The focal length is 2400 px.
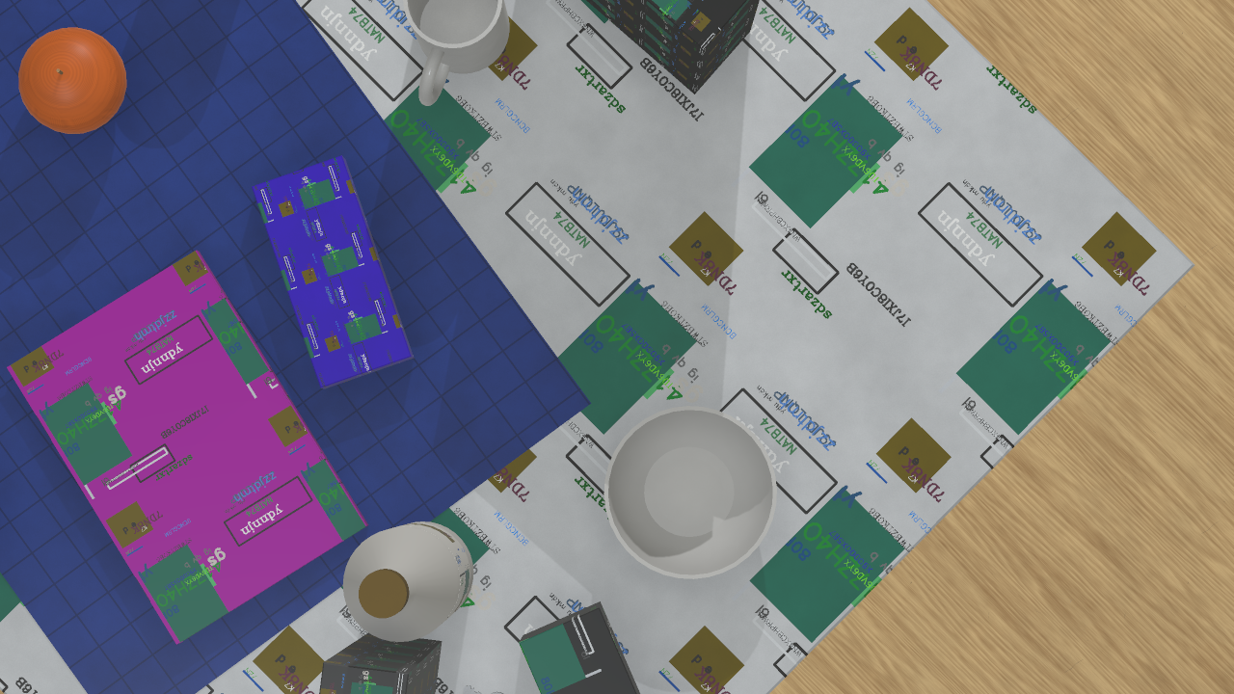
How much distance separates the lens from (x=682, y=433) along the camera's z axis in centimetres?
178.0

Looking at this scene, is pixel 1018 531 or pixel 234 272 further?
pixel 1018 531

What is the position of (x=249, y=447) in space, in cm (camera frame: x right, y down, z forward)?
(-27.3, 7.5, 178.0)

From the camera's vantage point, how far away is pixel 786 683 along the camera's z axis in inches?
101.65

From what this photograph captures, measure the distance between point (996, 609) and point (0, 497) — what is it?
3.904ft

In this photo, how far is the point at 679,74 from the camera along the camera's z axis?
5.839ft

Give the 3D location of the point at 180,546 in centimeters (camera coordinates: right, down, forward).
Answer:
(-32.3, 14.8, 177.7)

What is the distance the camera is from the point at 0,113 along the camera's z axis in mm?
1806

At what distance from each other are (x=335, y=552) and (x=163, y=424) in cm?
15.9

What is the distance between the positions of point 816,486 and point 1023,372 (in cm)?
17.7

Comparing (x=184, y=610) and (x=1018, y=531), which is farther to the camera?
(x=1018, y=531)

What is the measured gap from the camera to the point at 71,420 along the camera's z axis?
5.845ft

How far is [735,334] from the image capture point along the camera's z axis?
5.897 ft

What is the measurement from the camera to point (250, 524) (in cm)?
177.8

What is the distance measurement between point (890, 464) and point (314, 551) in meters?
0.43

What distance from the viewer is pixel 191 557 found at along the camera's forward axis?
1.78m

